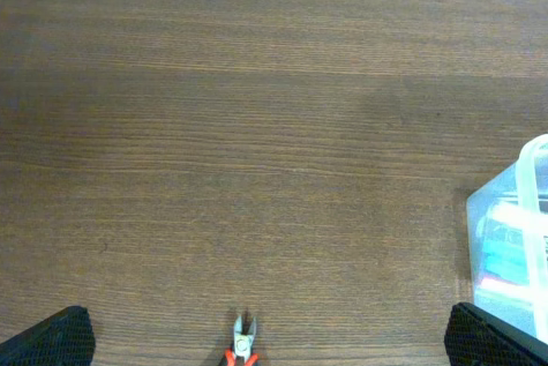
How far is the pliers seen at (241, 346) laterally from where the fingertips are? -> Left 0.022 m.
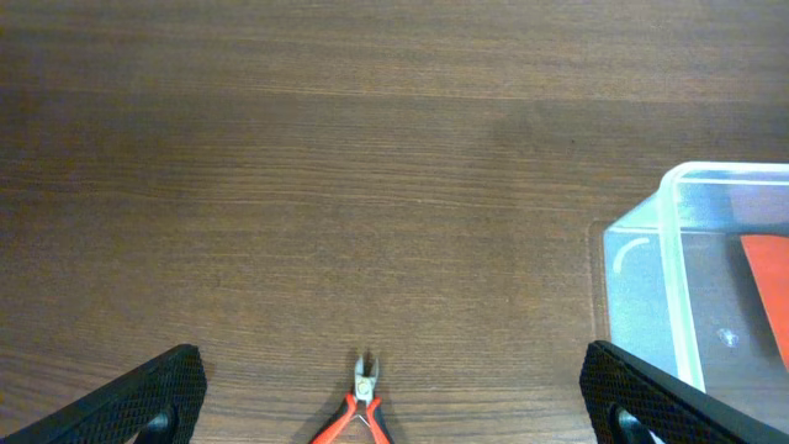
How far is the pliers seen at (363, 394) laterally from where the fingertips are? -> Left 0.022 m.
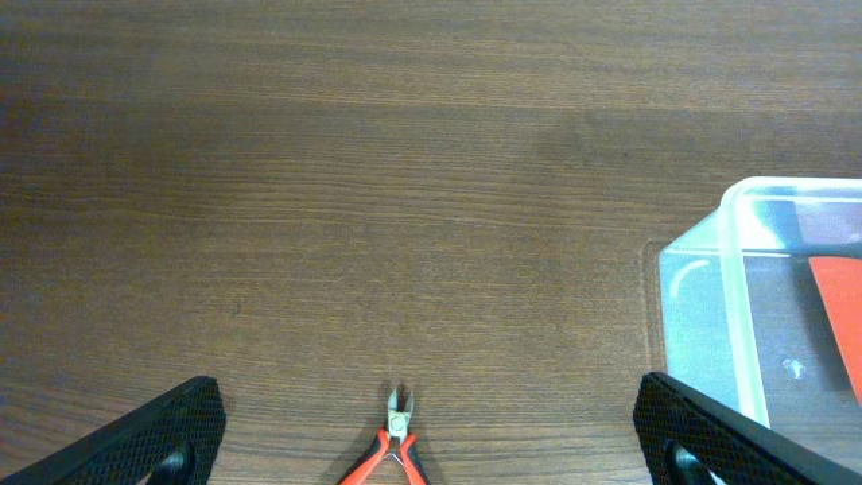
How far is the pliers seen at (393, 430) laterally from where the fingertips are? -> Left 0.023 m.
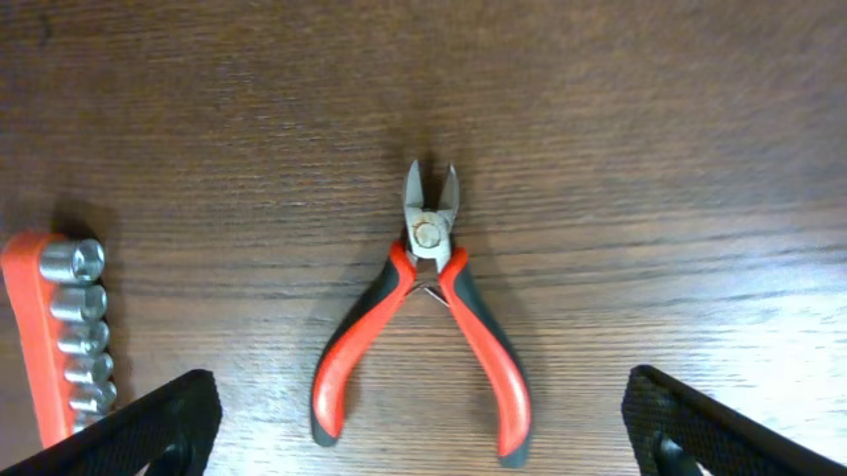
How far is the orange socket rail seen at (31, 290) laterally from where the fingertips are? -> Left 0.130 m.
